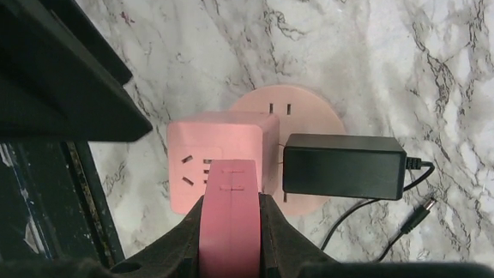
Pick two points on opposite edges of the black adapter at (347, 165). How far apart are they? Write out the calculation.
Actual size ≈ 7.0 cm
Edges: (283, 162), (405, 169)
Size in the image = sqrt((405 - 283)^2 + (169 - 162)^2) = 122 px
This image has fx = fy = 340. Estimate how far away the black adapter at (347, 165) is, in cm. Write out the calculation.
Depth = focal length * actual size / size in the image = 340 * 7.0 / 122 = 19.5 cm
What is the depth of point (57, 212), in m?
0.346
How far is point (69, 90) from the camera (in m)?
0.127
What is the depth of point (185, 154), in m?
0.202
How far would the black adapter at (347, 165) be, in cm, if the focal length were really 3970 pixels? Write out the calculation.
Depth = focal length * actual size / size in the image = 3970 * 7.0 / 122 = 227.8 cm
